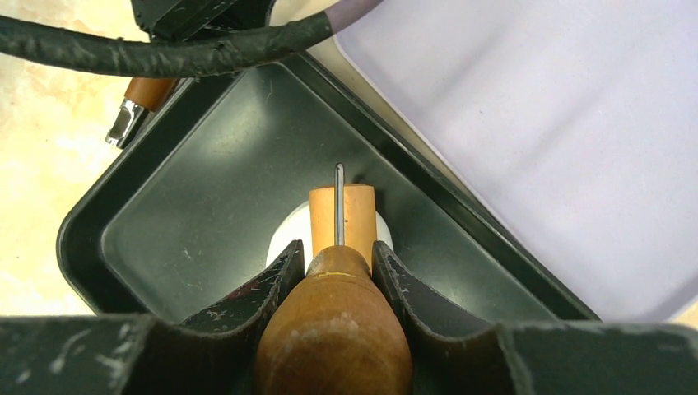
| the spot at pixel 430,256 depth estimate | 25.4 centimetres |
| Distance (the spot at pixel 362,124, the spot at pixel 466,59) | 8.9 centimetres |
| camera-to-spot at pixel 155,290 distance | 27.6 centimetres |
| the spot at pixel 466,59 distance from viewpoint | 25.4 centimetres |
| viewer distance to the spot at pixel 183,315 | 27.3 centimetres |
